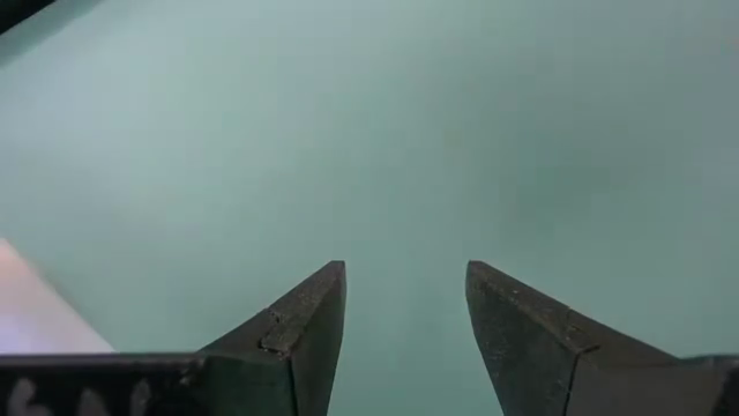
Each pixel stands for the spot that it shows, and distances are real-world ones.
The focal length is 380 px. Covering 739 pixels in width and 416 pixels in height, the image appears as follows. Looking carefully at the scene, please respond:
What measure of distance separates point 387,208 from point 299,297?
92mm

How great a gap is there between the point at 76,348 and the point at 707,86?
0.312 m

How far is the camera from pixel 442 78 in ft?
0.633

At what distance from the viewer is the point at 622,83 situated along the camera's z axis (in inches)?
7.36

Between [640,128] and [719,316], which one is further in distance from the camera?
[640,128]

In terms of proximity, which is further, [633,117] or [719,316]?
[633,117]

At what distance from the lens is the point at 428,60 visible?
0.649 feet

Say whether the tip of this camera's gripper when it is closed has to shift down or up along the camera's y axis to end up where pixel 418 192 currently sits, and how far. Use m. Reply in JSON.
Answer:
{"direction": "up", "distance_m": 0.028}

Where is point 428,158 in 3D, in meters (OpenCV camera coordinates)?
(0.026, -0.025, 0.176)

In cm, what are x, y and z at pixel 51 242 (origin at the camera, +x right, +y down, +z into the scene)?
(-14.6, 1.4, 16.8)

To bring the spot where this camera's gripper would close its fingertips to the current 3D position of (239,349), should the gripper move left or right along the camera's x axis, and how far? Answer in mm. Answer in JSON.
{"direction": "left", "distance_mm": 31}

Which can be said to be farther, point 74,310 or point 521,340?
point 74,310

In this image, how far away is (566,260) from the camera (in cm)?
15.5

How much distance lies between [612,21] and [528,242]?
14.2cm

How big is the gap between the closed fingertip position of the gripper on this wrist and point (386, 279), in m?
0.047

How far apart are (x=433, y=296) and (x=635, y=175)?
0.356ft

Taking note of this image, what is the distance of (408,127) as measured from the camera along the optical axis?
18.3cm

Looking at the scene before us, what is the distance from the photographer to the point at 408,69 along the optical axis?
0.196 m

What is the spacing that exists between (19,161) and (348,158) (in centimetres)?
16.6

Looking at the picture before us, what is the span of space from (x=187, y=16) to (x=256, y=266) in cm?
16.1

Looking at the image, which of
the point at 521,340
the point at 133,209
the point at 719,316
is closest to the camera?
the point at 521,340

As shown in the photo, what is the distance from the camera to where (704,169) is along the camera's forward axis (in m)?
0.167

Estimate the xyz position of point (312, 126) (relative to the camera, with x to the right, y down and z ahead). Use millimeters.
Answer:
(-30, -42, 185)

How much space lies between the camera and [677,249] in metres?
0.154

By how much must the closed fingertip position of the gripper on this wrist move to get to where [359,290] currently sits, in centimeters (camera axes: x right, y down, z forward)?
(-1.5, 1.3, 4.4)

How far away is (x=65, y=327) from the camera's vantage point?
0.503 ft

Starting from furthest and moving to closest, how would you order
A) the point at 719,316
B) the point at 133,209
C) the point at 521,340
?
the point at 133,209, the point at 719,316, the point at 521,340
